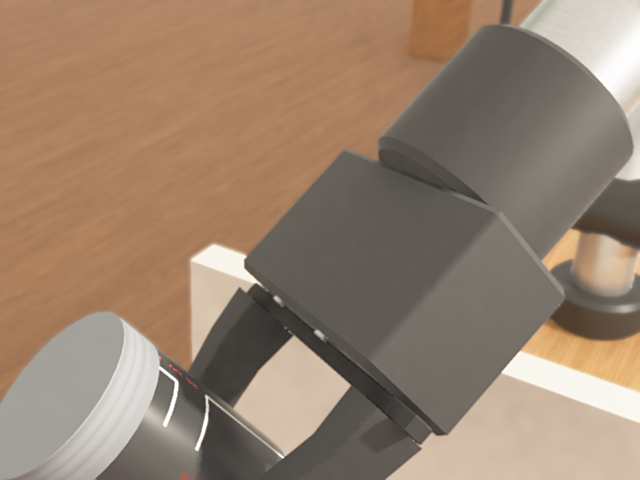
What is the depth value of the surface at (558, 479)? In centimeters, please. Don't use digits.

Forty-two centimetres

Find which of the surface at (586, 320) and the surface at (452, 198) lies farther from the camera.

The surface at (586, 320)

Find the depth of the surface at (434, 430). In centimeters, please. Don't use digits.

Twenty-nine centimetres

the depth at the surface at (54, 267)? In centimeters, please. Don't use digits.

Two hundred nineteen centimetres

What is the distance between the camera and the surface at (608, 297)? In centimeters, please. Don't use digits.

Seventy-eight centimetres

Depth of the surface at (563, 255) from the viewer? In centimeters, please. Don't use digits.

Ninety-one centimetres

